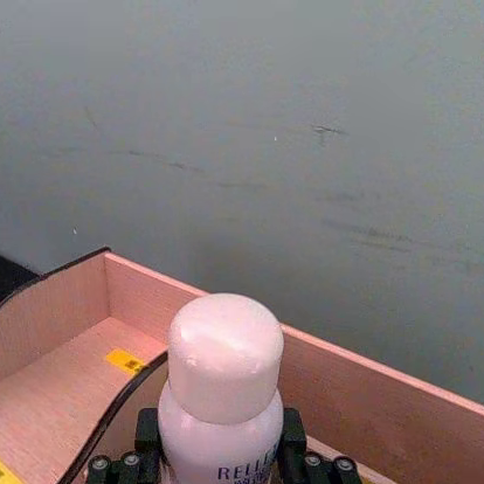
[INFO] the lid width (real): 3.2 cm
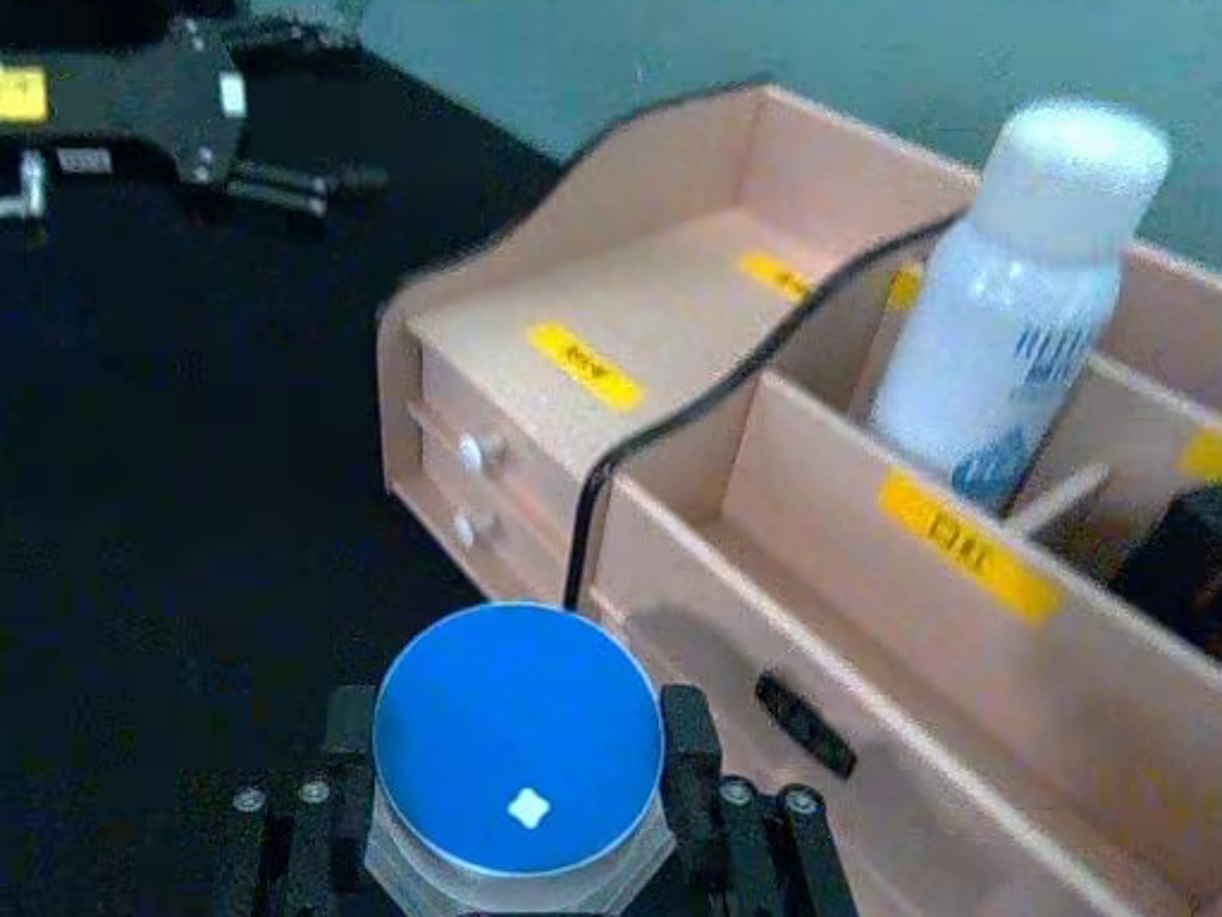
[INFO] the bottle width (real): 4.3 cm
